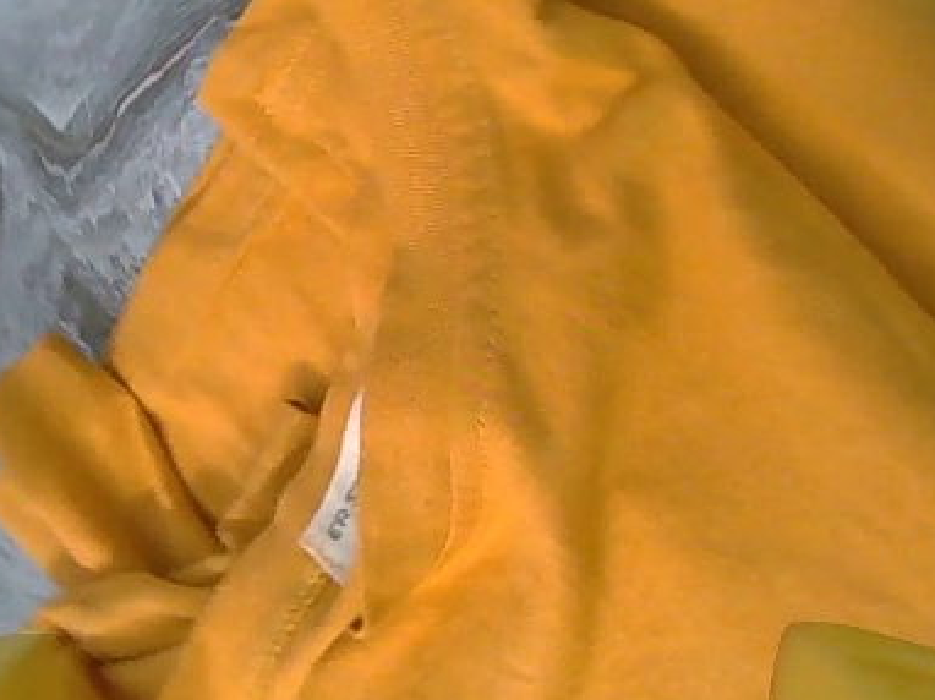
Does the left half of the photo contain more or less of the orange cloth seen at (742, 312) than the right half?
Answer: less
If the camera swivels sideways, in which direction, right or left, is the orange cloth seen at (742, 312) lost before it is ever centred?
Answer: left
